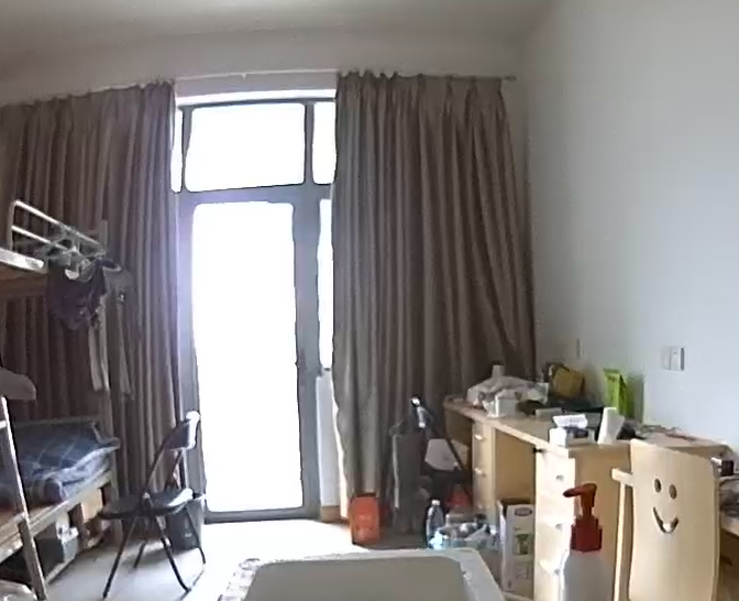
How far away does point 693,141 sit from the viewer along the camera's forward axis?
89.12 inches

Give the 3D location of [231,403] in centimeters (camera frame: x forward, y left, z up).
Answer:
(402.6, 83.8, -59.8)

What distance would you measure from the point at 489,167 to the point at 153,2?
2.276 m

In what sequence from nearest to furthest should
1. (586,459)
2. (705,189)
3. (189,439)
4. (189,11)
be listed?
(586,459) < (705,189) < (189,439) < (189,11)

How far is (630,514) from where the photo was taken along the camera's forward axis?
154.3 centimetres

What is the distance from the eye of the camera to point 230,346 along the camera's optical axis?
405.5cm

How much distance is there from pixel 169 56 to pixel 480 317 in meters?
2.578

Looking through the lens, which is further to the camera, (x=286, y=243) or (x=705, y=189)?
(x=286, y=243)

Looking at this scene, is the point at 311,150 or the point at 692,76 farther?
the point at 311,150

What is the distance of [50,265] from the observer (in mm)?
2811

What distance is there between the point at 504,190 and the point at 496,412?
5.617ft

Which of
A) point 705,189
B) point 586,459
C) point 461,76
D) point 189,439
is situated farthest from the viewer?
point 461,76

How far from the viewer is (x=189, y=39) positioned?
4.054 meters

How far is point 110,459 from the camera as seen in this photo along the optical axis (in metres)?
3.512

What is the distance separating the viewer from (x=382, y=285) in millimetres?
4012

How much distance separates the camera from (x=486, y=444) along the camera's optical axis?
9.628ft

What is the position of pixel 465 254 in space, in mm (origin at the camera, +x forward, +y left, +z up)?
(4081, -570, 285)

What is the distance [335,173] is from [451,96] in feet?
2.907

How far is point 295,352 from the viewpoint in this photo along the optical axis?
4.094 meters

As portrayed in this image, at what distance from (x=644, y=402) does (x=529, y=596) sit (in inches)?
36.84

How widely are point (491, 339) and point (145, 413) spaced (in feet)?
6.830

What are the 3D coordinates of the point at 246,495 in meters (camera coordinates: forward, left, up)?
(3.981, 0.764, -1.166)
